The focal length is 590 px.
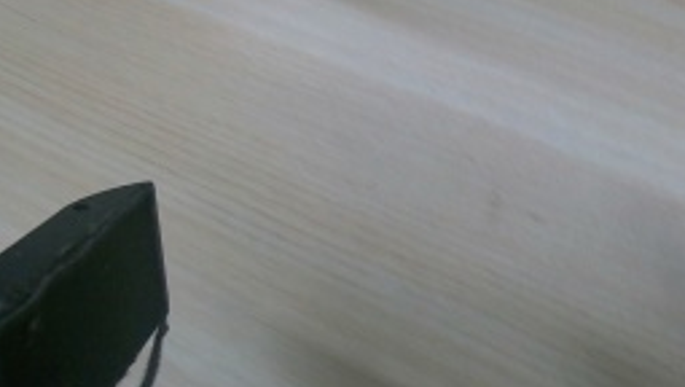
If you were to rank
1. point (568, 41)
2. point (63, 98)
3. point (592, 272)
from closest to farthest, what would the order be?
1. point (592, 272)
2. point (568, 41)
3. point (63, 98)

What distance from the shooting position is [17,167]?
0.160 metres

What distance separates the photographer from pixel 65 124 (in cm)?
16.3

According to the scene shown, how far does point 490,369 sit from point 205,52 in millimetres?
111

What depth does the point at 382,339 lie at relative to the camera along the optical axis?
0.126 m

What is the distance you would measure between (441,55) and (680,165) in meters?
0.064

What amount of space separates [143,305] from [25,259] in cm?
2.0

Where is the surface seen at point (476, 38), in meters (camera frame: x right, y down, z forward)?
(0.036, -0.041, 0.150)

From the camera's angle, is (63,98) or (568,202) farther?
(63,98)

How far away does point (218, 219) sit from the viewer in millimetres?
144

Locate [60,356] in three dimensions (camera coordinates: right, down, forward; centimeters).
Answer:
(-3.1, 1.8, 6.8)

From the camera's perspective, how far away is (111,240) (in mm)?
77

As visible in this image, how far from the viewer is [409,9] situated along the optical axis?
15.7 centimetres

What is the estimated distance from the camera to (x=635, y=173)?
0.129 m

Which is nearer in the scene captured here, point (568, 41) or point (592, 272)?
point (592, 272)

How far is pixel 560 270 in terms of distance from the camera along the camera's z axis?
0.125 meters

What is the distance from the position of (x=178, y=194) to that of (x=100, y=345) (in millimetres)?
77

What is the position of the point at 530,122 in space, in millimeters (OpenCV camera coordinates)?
(46, -17, 139)

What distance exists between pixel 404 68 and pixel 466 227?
46mm

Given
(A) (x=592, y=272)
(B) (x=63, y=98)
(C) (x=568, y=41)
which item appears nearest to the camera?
(A) (x=592, y=272)

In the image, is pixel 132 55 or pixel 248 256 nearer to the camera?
pixel 248 256

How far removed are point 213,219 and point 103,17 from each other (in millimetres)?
76

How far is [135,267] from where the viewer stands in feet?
0.271
